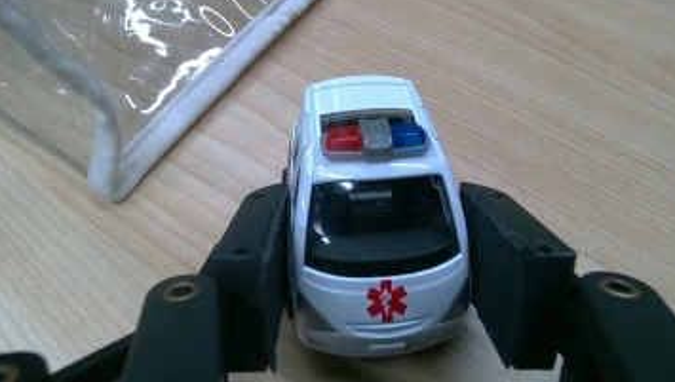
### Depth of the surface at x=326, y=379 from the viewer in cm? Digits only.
9.9

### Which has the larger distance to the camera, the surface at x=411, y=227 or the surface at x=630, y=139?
surface at x=630, y=139

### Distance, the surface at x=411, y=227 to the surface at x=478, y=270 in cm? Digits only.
1.7

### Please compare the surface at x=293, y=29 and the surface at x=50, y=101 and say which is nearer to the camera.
surface at x=50, y=101

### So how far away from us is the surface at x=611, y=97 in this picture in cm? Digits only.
15.4

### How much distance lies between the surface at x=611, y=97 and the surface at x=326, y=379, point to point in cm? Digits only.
14.4

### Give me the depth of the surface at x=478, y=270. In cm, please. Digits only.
8.3

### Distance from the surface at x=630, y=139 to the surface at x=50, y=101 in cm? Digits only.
20.5

